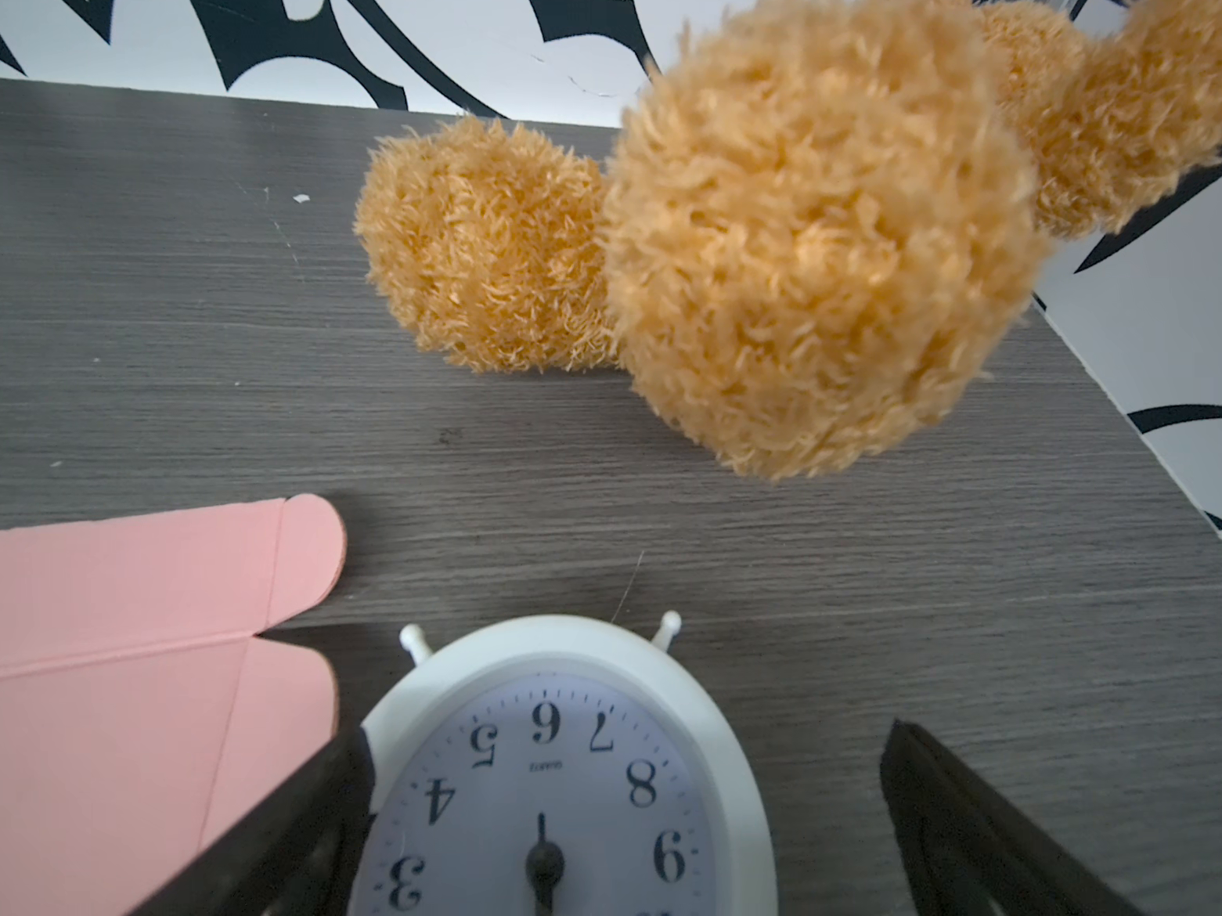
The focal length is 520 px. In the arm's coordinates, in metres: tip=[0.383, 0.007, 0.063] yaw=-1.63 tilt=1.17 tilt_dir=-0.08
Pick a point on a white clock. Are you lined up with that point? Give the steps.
White clock: at (567, 789)
Going straight down, the gripper lands at: (622, 768)
Gap right in the image ≈ -0.011 m
Gap up in the image ≈ -0.004 m
Image right, in the arm's axes = (cos(yaw), sin(yaw)) = (cos(-1.63), sin(-1.63)) = (-0.059, -0.998)
Image up, in the arm's axes = (-sin(yaw), cos(yaw)) = (0.998, -0.059)
Move = gap right * image right + gap up * image up = -0.011 * (-0.059, -0.998) + (-0.004) * (0.998, -0.059) = (-0.003, 0.011) m
Target = tip + move = (0.383, 0.007) + (-0.003, 0.011) = (0.380, 0.018) m
Length of the move = sqrt((-0.003)^2 + 0.011^2) = 0.011 m
Lined up (within 0.02 m)? 0.011 < 0.02, so yes
